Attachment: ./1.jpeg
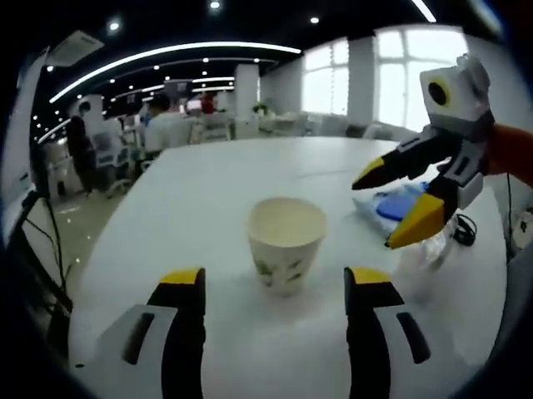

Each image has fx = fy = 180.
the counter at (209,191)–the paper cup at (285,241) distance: 0.29 m
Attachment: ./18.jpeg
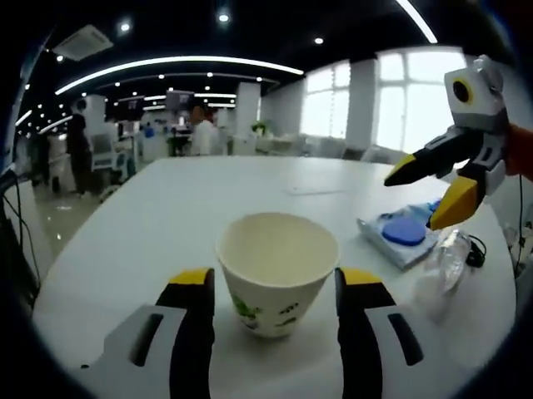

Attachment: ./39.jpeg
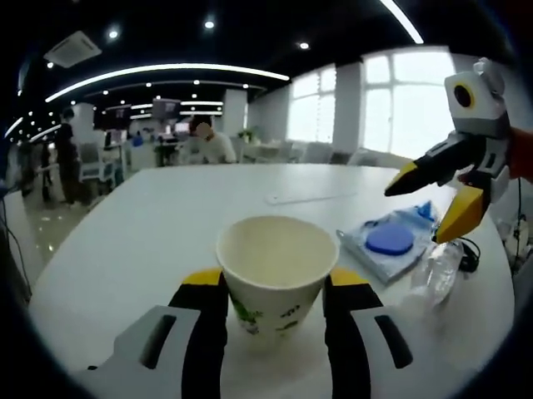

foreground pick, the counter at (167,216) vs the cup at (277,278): the cup
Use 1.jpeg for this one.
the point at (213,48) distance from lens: 3.25 m
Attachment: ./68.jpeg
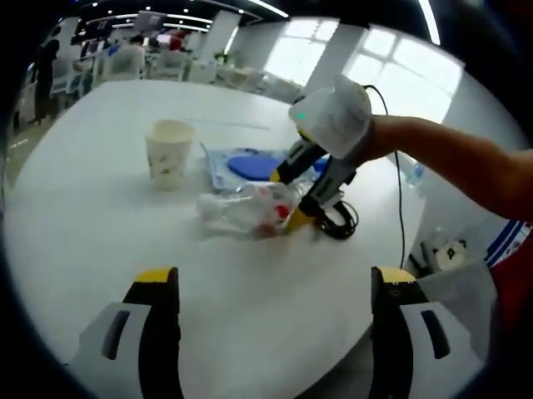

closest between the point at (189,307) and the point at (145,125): the point at (189,307)
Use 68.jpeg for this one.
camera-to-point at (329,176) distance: 0.20 m
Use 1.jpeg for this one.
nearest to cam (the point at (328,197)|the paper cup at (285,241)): the paper cup at (285,241)
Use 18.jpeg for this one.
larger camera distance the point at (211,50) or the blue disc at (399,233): the point at (211,50)
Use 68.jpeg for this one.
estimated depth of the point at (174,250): 0.16 m
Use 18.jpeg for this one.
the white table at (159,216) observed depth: 0.25 m
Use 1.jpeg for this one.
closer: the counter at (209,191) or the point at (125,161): the counter at (209,191)
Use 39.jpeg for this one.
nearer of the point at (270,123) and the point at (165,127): the point at (165,127)
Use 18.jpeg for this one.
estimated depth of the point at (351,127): 2.92 m
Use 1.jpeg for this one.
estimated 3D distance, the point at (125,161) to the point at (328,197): 2.87 m
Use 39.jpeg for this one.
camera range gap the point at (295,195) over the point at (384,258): 0.28 m
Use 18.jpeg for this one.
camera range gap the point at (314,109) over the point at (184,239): 3.69 m
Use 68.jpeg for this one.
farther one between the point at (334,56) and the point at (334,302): the point at (334,56)
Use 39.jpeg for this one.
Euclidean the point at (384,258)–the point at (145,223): 0.39 m
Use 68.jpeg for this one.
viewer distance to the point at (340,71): 2.25 m
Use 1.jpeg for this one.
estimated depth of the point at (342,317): 0.13 m
